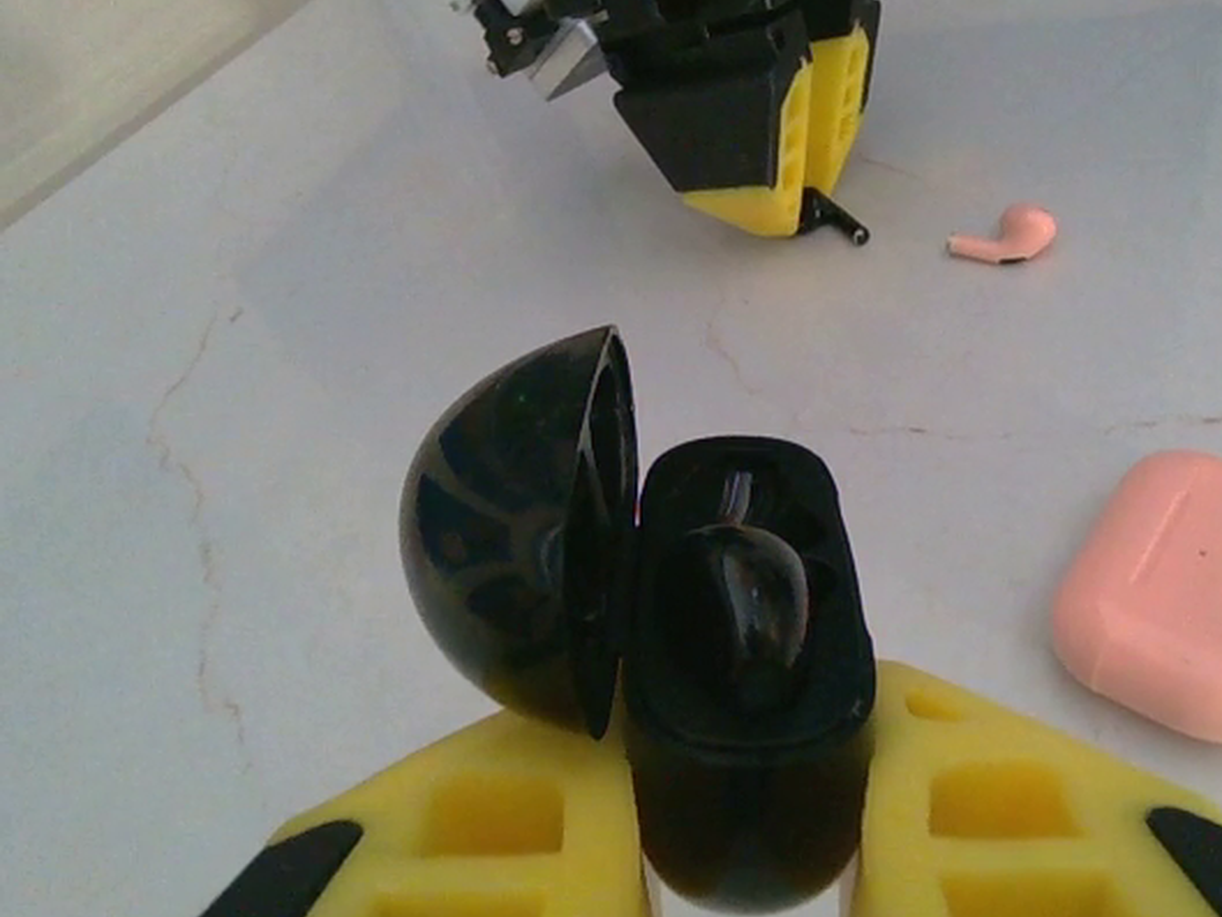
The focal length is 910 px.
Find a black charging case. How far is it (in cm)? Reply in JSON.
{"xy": [744, 800], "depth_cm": 6.4}
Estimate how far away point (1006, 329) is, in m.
0.261
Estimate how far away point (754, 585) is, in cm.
6.8
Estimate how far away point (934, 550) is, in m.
0.214
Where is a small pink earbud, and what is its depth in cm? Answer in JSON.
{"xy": [1008, 239], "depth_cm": 27.9}
